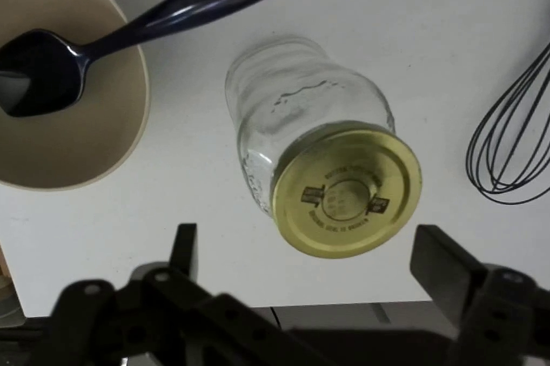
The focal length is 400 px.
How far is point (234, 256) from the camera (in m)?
0.40
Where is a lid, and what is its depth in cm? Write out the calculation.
Location: (347, 181)
Edge pixels: (273, 190), (420, 190)
Apparent size = 420 − 273 = 147 px
True size ≈ 6.1 cm
Depth = focal length × true size / apparent size = 400 × 6.1 / 147 = 16.6 cm
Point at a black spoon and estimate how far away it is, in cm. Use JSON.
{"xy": [40, 61], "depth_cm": 25.8}
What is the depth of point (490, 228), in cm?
41.0
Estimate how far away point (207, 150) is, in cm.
33.9
